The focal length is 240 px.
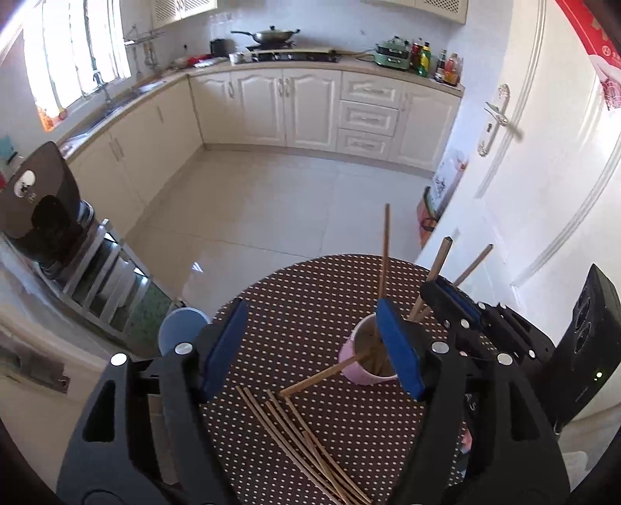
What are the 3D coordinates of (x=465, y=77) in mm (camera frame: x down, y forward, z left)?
(-1061, 1053, -999)

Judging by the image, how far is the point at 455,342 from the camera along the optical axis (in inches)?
4.89

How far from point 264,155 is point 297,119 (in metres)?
0.425

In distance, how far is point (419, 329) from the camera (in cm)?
8.6

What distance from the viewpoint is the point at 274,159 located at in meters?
1.824

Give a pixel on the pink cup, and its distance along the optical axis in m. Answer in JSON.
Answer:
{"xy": [356, 367], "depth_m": 0.236}

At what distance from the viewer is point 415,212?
1495 mm

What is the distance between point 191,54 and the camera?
163.3 centimetres

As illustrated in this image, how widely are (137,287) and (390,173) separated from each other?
5.832 ft

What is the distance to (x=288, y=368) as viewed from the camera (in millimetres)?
316

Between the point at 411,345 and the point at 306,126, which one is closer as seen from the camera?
the point at 411,345

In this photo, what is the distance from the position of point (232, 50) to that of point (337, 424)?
8.190ft

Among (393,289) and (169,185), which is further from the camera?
(169,185)

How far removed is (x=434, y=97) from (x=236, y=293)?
1.688m

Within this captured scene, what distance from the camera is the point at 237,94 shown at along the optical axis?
1513mm

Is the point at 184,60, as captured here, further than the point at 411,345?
Yes

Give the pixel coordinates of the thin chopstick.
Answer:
(384, 253)

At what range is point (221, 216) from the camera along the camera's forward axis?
1.441 metres

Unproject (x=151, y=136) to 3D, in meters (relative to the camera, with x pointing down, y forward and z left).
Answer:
(-0.713, 1.264, 1.106)
